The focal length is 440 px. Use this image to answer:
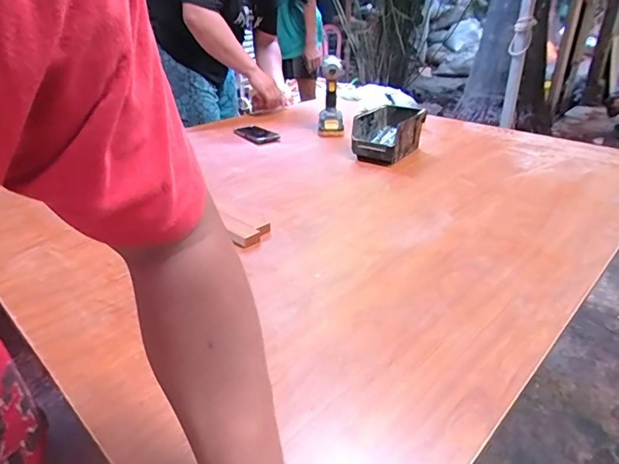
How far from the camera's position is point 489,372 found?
1.730 feet

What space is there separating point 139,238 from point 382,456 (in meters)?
0.310

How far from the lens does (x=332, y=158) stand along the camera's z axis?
1.226m

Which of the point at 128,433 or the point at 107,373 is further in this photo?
the point at 107,373

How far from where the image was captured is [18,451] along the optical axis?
0.486m

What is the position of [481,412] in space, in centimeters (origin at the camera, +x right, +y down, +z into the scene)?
(18.4, 19.4, 47.4)

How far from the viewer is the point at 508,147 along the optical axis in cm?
120.2

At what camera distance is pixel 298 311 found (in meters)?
0.623

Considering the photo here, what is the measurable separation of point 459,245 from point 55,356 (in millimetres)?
642

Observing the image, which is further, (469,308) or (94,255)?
(94,255)

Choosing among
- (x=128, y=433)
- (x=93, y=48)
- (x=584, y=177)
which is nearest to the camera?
(x=93, y=48)

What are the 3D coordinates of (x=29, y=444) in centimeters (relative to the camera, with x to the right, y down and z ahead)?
(-31.7, 24.1, 50.2)

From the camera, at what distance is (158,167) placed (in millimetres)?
276

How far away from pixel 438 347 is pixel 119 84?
1.561ft

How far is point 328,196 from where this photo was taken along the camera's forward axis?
1.003 m

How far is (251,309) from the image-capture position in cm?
35.1

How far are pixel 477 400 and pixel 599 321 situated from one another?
4.691 ft

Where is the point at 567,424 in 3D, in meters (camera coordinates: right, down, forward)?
(0.700, 0.521, 1.199)

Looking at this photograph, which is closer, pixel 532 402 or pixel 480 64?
pixel 532 402

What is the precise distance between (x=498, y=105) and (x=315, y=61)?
3.724 feet

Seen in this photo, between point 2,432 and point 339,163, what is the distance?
0.917 meters

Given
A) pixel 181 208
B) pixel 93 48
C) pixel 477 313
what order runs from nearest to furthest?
pixel 93 48 < pixel 181 208 < pixel 477 313

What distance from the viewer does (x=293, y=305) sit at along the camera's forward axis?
0.635 meters
